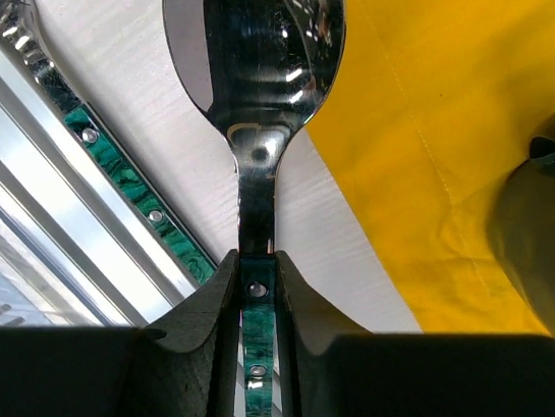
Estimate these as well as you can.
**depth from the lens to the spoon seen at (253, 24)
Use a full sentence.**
From the look of it, the spoon seen at (253, 24) is 0.088 m from the camera.

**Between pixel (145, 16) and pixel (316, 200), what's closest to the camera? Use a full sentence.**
When pixel (145, 16) and pixel (316, 200) are compared by distance to the camera, the closer is pixel (145, 16).

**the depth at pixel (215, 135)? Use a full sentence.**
Seen from the camera, pixel (215, 135) lies at a depth of 0.179 m.

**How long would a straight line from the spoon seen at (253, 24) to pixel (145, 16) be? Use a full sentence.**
Measured in 3D, the distance from the spoon seen at (253, 24) to pixel (145, 16) is 0.091 m.

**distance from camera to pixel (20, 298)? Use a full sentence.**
The camera is separated from pixel (20, 298) by 0.220 m.

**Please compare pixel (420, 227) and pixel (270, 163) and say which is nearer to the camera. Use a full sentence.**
Of pixel (420, 227) and pixel (270, 163), the camera is closer to pixel (270, 163).

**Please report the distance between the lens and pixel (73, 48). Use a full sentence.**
In this image, the depth of pixel (73, 48) is roughly 0.163 m.

